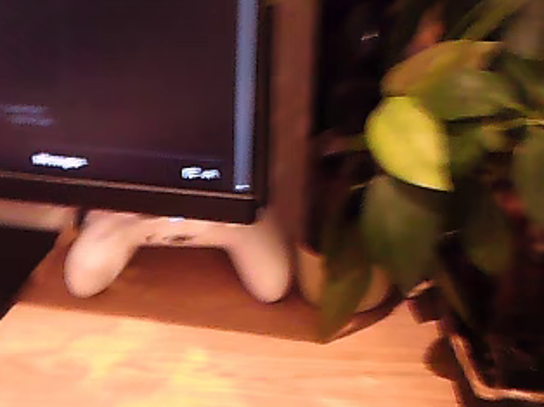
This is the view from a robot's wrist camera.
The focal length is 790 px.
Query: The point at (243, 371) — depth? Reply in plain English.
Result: Close to 492 mm.
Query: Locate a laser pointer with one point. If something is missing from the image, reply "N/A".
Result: N/A
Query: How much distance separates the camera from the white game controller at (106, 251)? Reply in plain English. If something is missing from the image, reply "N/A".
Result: Depth: 556 mm.
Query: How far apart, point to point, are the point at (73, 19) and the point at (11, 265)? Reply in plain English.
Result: Just about 247 mm.
